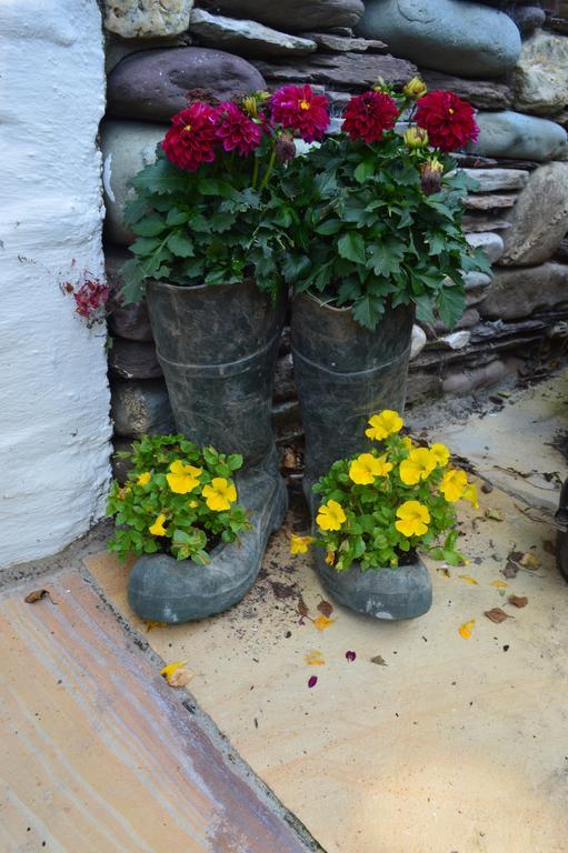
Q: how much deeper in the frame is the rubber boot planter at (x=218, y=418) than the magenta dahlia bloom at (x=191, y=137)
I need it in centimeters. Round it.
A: 17 centimeters
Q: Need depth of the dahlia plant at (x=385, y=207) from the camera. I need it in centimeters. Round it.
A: 112 centimeters
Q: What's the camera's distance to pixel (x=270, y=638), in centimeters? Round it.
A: 117 centimeters
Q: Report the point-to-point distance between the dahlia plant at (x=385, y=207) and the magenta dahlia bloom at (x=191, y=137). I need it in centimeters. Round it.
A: 23 centimeters
